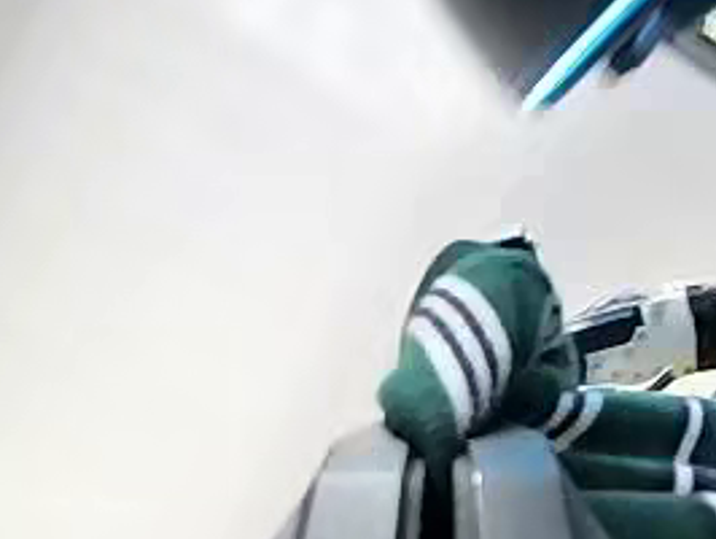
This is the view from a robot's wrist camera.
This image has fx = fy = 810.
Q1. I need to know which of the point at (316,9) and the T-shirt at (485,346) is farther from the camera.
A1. the point at (316,9)

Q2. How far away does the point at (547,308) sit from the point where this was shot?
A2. roughly 94 mm

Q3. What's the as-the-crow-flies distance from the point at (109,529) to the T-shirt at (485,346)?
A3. roughly 1012 mm

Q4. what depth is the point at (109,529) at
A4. roughly 999 mm

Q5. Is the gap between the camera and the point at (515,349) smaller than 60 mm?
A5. no

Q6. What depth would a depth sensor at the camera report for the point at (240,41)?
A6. roughly 916 mm

